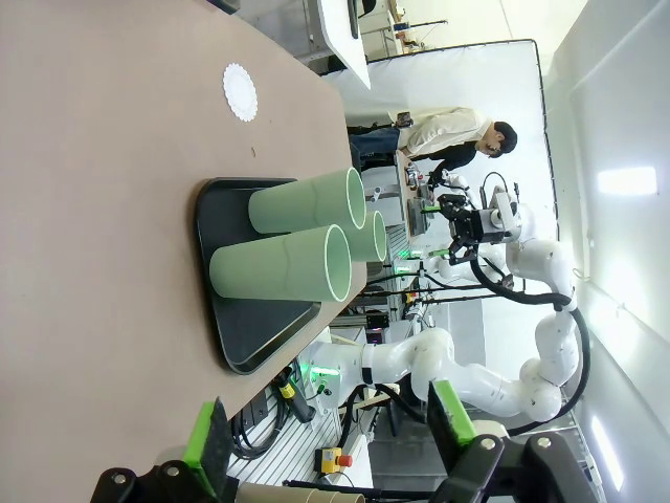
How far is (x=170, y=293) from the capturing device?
15.10 inches

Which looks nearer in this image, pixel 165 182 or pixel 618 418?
pixel 165 182

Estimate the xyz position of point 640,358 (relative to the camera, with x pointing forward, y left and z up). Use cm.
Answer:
(269.3, -300.8, -95.3)

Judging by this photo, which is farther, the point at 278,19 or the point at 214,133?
the point at 278,19

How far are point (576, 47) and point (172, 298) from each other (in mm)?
4960

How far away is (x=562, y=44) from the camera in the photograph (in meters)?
3.572

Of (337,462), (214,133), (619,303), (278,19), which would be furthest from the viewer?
(619,303)

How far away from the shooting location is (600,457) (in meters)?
3.054

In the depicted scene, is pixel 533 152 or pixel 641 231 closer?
pixel 641 231

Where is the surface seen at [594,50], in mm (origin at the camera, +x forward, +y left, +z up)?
(2959, -2899, 2283)

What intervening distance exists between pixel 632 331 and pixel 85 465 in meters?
4.208

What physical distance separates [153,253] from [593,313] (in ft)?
15.573

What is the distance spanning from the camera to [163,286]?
37.6 centimetres

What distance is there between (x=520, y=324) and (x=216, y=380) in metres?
3.775

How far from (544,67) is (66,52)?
4934 millimetres

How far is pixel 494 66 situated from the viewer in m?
3.349

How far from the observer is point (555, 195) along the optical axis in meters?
3.810

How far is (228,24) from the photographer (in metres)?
0.515

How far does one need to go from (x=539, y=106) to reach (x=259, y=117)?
3.930 meters

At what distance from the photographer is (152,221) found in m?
0.364

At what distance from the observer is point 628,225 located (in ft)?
9.668

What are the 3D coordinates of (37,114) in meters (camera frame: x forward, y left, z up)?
(0.221, 0.230, 0.115)

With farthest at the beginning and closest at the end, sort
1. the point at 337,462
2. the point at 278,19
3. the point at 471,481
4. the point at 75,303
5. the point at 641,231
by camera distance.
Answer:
1. the point at 641,231
2. the point at 278,19
3. the point at 337,462
4. the point at 75,303
5. the point at 471,481
